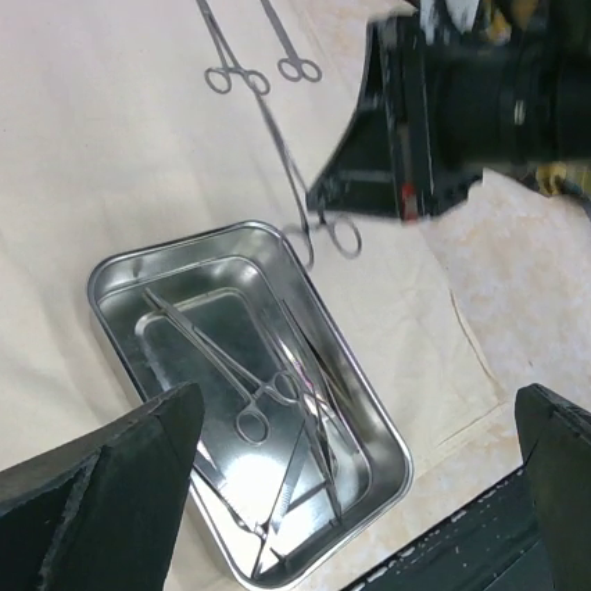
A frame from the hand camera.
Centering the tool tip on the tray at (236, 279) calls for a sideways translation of 0.10 m left.
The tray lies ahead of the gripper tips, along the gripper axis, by 0.23 m.
